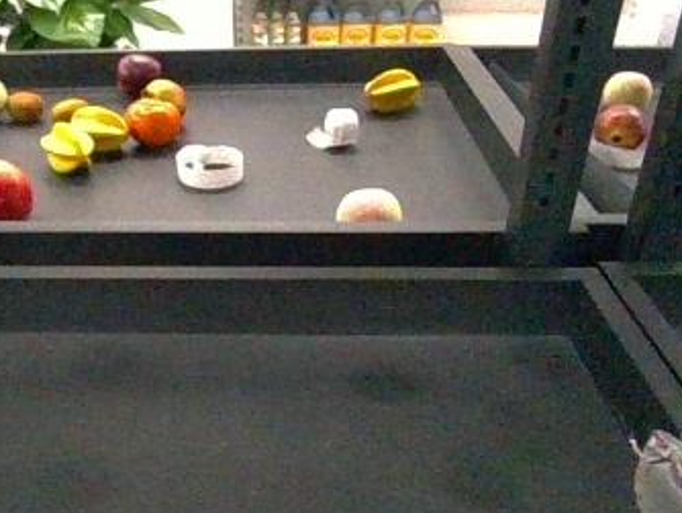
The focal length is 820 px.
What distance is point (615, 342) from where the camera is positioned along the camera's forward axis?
0.774 meters

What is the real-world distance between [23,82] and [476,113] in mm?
838

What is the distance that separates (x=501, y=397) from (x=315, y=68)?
888 mm

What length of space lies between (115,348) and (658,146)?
580 mm

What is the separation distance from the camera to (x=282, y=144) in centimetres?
126.6

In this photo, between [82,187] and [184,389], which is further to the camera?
[82,187]

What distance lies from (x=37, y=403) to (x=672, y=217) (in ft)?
2.180

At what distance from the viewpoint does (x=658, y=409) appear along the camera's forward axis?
701 millimetres

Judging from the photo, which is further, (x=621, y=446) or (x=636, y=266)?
(x=636, y=266)

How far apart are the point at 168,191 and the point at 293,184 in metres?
0.175

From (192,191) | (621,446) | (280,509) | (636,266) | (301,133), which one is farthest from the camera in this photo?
(301,133)

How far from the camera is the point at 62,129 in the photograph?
46.81 inches

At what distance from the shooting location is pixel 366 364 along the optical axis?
2.660 ft

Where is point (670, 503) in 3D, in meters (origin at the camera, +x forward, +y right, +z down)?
(0.098, 0.037, 0.028)

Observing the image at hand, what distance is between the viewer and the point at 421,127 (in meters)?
1.335

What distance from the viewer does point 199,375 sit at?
0.781 meters

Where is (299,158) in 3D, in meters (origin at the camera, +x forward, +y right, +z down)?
(1.222, -0.065, -0.146)

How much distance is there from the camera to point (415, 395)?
0.776 metres

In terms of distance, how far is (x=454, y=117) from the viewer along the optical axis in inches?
54.39

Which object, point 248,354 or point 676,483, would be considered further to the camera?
point 248,354

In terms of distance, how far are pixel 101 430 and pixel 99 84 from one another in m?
0.958

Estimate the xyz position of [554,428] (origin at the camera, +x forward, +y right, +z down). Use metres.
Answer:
(0.751, 0.186, 0.152)

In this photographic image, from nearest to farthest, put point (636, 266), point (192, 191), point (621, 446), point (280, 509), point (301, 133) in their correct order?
point (280, 509) < point (621, 446) < point (636, 266) < point (192, 191) < point (301, 133)
